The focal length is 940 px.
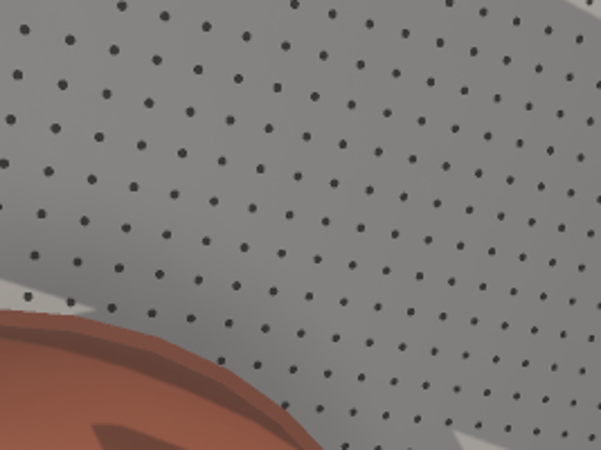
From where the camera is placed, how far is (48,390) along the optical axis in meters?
0.197

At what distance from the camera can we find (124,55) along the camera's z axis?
20.6 cm

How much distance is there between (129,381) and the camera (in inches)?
7.64

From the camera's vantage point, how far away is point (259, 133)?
21.9cm

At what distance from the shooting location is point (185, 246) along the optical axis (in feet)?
0.712
